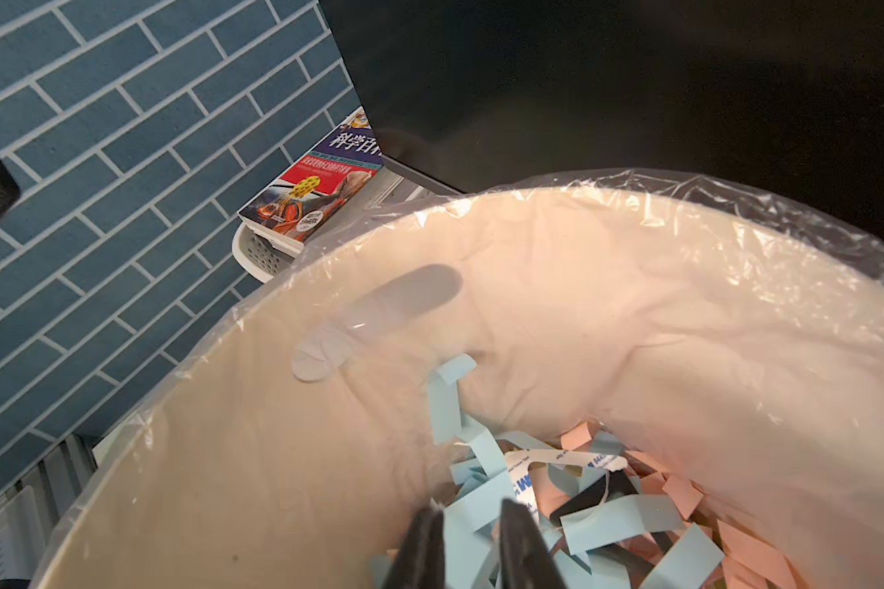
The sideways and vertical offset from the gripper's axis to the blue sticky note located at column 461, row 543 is 1 mm to the right and 177 mm down.
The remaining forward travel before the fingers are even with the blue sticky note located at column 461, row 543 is 111 mm.
